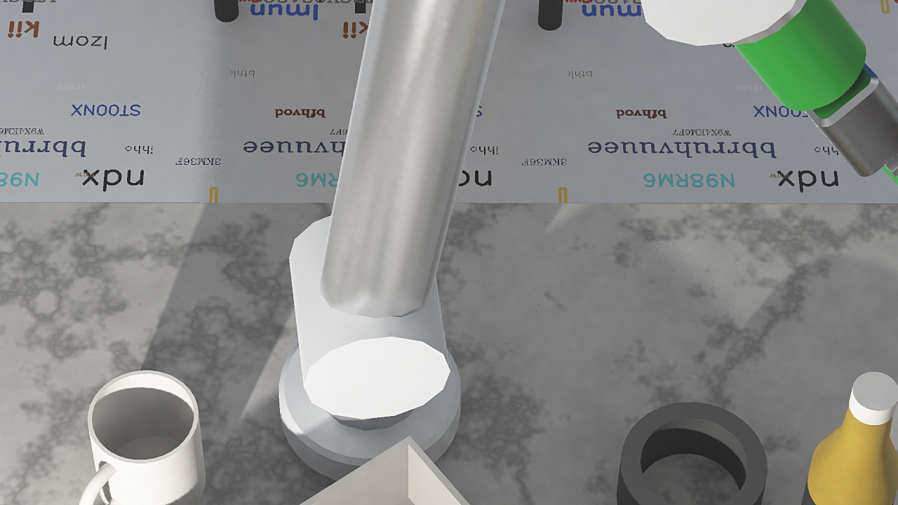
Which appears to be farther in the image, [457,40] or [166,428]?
[166,428]

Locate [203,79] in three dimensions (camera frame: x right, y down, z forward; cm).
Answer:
(-28.3, -20.0, 314.0)

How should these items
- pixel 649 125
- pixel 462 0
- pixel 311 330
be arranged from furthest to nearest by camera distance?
1. pixel 649 125
2. pixel 311 330
3. pixel 462 0

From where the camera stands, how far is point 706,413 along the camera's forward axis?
1.949 m

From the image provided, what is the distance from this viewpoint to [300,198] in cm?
304.1

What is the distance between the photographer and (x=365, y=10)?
3206mm

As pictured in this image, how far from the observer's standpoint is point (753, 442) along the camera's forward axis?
1.935 m

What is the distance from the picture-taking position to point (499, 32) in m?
3.188

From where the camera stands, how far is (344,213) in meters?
1.780

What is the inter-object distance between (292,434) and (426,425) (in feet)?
0.321

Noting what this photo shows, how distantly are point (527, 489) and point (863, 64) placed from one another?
413 millimetres

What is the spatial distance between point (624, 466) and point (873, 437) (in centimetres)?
22.3

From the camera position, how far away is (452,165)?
5.665 feet

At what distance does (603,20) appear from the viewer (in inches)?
126.02

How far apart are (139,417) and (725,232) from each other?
48.0 cm

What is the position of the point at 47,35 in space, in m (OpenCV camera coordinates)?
(-0.469, -0.254, 3.176)

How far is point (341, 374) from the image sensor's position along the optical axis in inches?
73.20

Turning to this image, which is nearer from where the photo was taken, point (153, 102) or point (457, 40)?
point (457, 40)

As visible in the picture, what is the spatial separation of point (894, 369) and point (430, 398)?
37.1 centimetres

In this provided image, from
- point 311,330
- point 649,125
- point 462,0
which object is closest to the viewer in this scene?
point 462,0

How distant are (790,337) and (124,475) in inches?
20.30

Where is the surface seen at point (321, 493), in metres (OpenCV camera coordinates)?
(-0.088, 0.166, 1.875)
